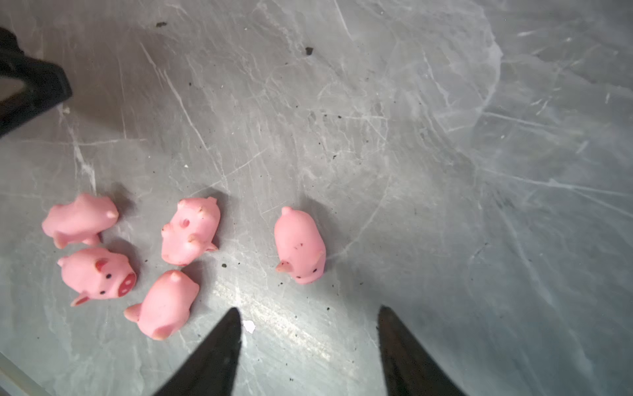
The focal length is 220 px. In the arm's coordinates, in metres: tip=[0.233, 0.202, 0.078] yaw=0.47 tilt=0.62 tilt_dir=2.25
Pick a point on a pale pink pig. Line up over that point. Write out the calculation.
Pale pink pig: pixel (97, 273)
Spot straight below the gripper: (320, 278)
Gap right in the picture ≈ -0.156 m
Gap up in the picture ≈ 0.005 m
Picture right, in the arm's axes = (cos(yaw), sin(yaw)) = (cos(0.47), sin(0.47)) = (0.892, 0.453)
Picture up, in the arm's axes = (-sin(yaw), cos(yaw)) = (-0.453, 0.892)
Move = gap right · picture right + gap up · picture up = -0.156 · (0.892, 0.453) + 0.005 · (-0.453, 0.892) = (-0.141, -0.066) m
Target = tip + move = (0.233, 0.202) + (-0.141, -0.066) = (0.092, 0.136) m
Length of the move = √((-0.141)² + (-0.066)²) = 0.156 m
Lined up to begin with (within 0.02 m)? 0.156 ≥ 0.02, so no
